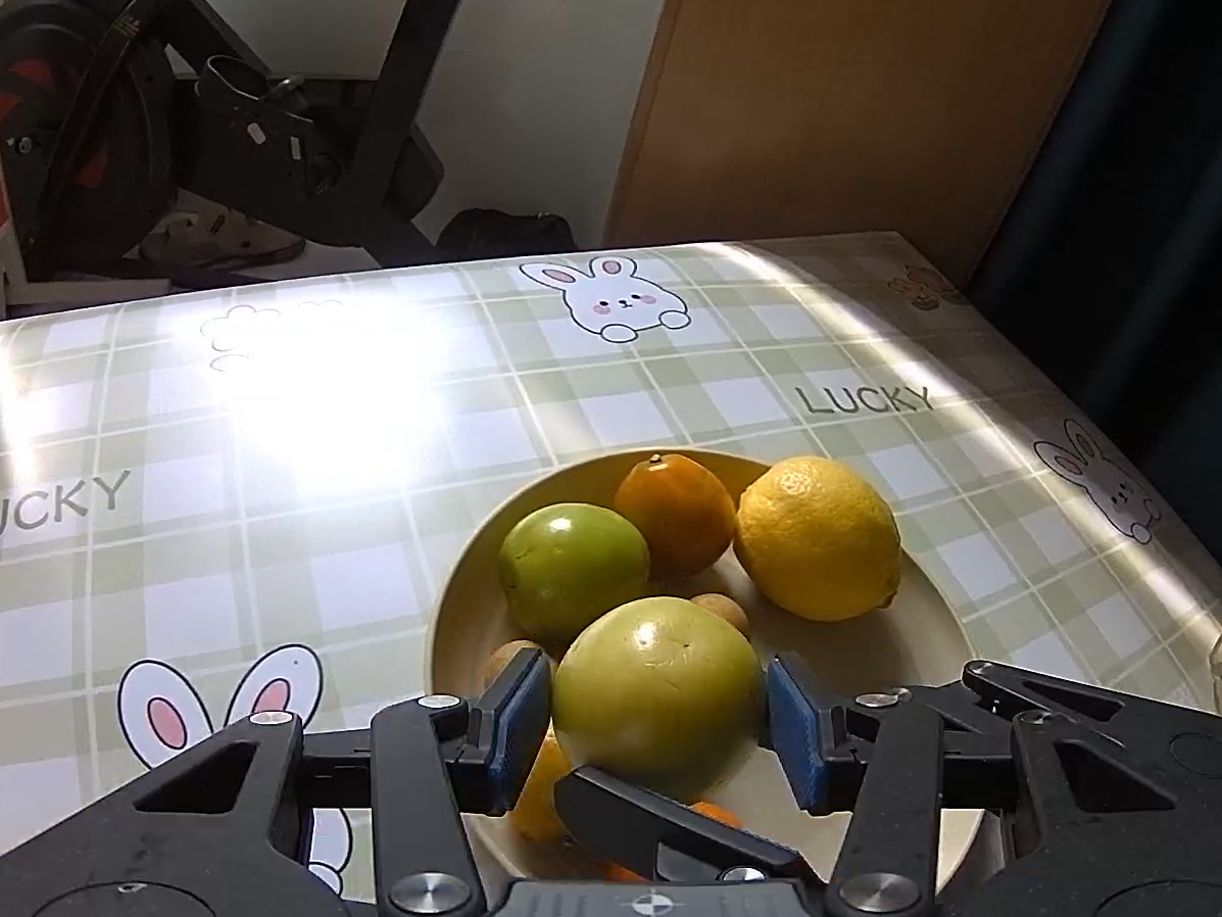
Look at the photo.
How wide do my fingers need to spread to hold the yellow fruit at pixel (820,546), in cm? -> 5.8 cm.
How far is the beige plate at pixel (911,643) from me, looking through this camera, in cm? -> 27.5 cm.
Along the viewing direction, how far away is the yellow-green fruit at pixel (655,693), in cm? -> 13.3 cm.
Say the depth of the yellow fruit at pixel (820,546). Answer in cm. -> 25.1 cm.
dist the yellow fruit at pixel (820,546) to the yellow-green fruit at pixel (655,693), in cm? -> 13.2 cm.
